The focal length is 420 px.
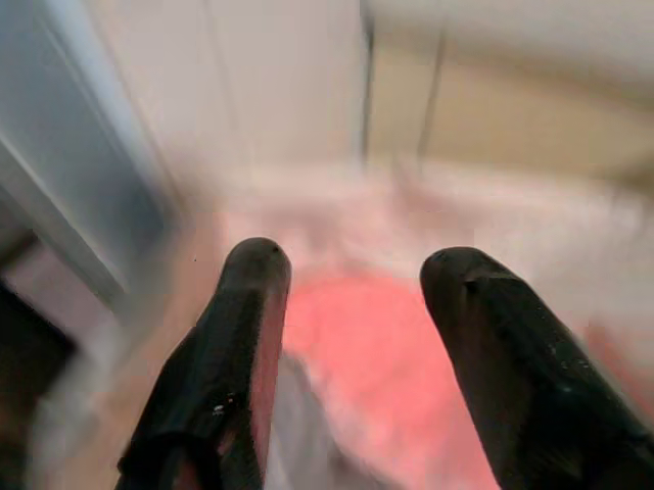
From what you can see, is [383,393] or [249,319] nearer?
[249,319]

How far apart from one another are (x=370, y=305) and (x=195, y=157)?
15.3cm

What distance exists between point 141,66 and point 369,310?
20.2 cm

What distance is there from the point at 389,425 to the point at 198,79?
0.233 m

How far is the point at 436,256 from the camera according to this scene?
0.098 m

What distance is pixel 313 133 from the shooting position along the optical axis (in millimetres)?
349

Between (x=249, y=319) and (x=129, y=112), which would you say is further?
(x=129, y=112)

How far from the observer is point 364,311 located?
29.1 centimetres

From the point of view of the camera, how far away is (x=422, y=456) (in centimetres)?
24.7

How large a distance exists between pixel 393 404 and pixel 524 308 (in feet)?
0.709

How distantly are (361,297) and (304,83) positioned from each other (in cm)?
16.5

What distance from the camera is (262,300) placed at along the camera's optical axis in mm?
73

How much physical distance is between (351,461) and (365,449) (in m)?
0.011

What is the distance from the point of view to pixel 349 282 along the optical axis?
301mm

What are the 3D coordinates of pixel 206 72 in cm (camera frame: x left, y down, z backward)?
(6.5, -9.2, -22.4)

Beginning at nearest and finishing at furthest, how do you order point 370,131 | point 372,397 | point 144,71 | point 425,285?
1. point 425,285
2. point 144,71
3. point 372,397
4. point 370,131

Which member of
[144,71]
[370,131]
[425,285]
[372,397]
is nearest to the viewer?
[425,285]

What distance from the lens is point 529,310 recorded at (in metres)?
0.068

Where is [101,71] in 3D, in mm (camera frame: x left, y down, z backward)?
(96, -73, -175)

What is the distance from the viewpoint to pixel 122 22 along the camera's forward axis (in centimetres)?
17.2

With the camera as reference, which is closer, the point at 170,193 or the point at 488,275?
the point at 488,275

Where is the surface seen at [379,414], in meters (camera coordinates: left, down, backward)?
(-0.034, 0.111, -0.260)

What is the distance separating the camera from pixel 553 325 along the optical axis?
0.215ft
